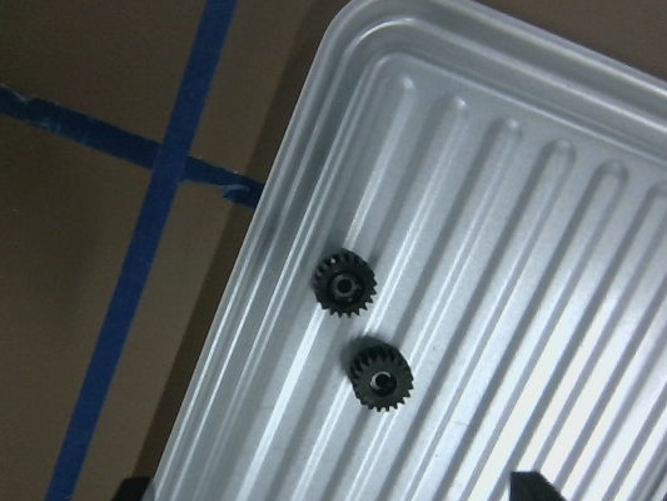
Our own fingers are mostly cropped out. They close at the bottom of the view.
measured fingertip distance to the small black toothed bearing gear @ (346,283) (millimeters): 66
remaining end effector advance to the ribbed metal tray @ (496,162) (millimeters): 45
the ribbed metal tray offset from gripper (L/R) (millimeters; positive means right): 59
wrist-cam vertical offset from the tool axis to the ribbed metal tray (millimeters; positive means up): 92
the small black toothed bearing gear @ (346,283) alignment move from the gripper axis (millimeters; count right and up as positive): [8, 52]
